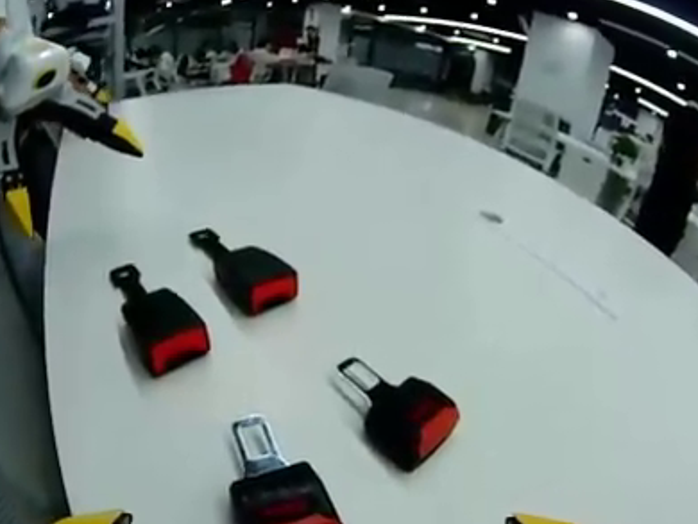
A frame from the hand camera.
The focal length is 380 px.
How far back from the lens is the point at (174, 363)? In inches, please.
9.6
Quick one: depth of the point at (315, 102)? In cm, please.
136.4
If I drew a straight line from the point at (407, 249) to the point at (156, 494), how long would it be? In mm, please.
367
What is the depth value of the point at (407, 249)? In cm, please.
45.3
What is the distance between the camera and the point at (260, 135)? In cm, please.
83.5
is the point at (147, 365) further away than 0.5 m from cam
no
